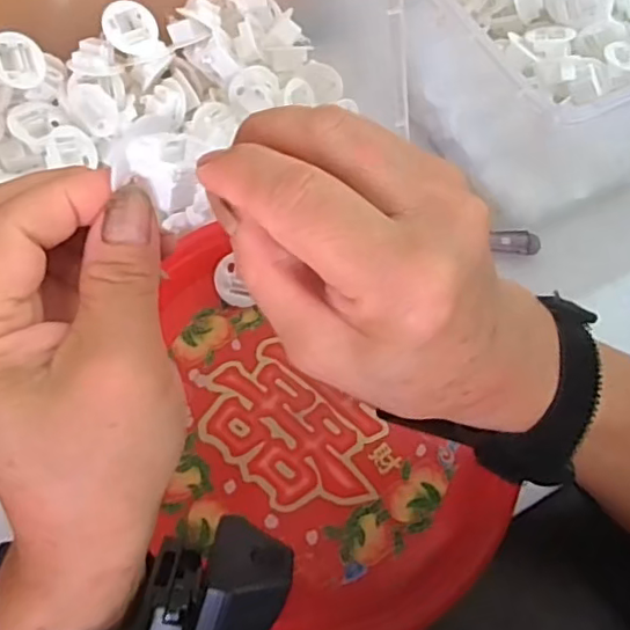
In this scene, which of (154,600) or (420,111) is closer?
(154,600)

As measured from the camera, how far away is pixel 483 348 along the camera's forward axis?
0.194m

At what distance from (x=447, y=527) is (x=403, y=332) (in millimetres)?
220

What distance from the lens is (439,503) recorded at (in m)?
0.367

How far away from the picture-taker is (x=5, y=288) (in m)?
0.182

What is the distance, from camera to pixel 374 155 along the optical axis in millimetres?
175

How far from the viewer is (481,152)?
1.339 feet

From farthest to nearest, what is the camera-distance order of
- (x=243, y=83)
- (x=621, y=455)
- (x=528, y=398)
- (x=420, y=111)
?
(x=420, y=111) → (x=243, y=83) → (x=621, y=455) → (x=528, y=398)

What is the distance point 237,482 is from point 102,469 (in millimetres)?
196

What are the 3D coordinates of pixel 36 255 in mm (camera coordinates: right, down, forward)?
(-77, -17, 191)

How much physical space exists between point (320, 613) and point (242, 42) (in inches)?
13.03

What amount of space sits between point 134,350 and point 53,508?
0.045 meters

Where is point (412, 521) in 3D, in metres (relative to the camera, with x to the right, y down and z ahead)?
(0.053, 0.107, 0.365)

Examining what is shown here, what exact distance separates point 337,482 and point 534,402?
0.173 m

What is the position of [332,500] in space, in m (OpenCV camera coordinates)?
(0.011, 0.096, 0.369)

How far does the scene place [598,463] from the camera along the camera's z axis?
10.06 inches

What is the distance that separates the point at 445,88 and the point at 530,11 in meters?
0.092

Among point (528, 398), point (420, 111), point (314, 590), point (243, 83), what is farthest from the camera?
point (420, 111)

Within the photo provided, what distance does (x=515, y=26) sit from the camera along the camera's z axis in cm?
44.2

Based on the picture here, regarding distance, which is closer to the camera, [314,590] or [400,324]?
[400,324]

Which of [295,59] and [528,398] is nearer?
[528,398]

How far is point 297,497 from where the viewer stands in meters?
0.369

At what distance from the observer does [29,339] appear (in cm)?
18.5
